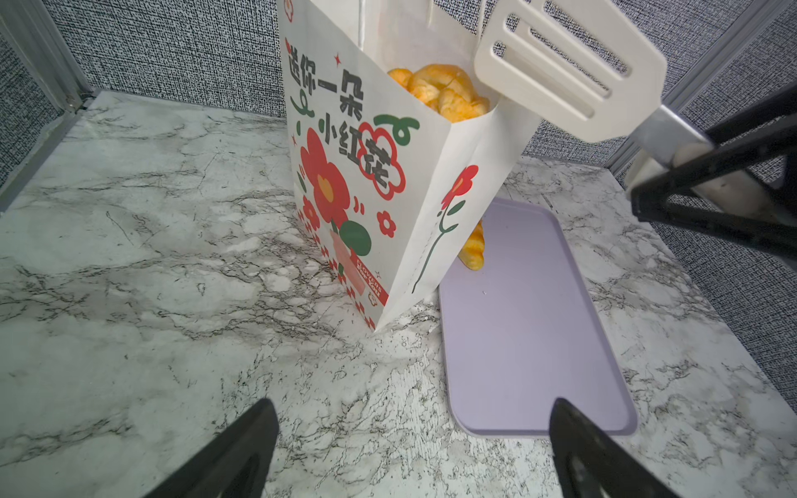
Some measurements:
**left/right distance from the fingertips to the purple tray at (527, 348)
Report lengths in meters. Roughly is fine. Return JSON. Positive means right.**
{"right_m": 0.17}

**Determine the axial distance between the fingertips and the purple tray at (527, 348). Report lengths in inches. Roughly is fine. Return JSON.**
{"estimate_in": 9}

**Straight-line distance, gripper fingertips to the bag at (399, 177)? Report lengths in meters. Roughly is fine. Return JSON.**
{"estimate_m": 0.14}

